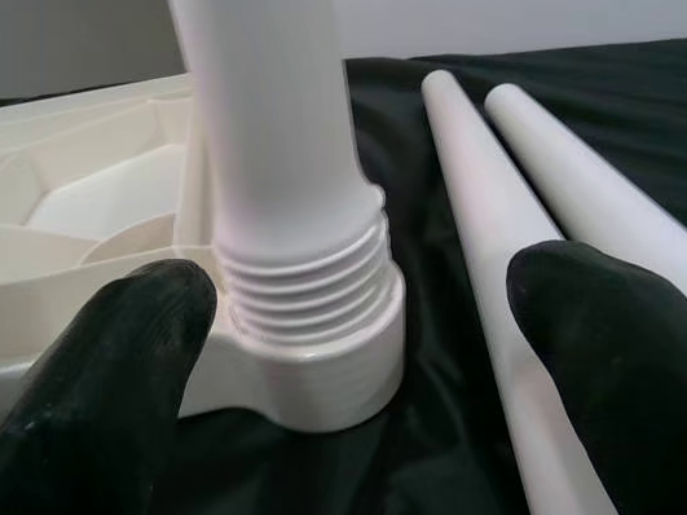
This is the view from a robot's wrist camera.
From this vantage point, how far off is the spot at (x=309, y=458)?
0.147 metres

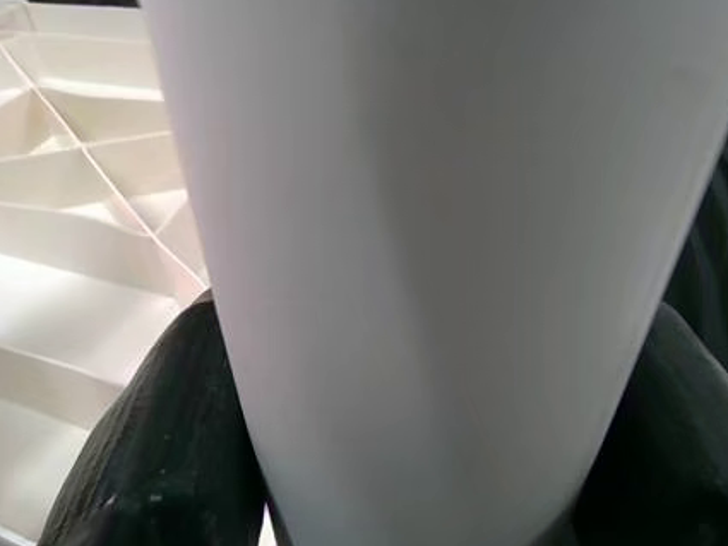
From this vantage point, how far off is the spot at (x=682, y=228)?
0.057 metres

